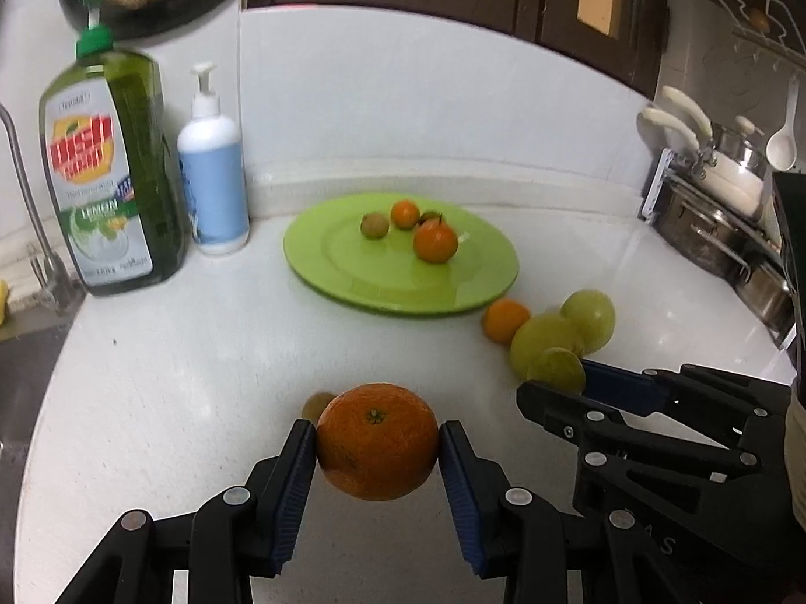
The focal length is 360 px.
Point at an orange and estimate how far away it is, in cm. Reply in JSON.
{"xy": [377, 440], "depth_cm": 10.4}
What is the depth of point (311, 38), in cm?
27.2
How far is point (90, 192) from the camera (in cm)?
20.0
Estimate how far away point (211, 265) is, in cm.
31.5
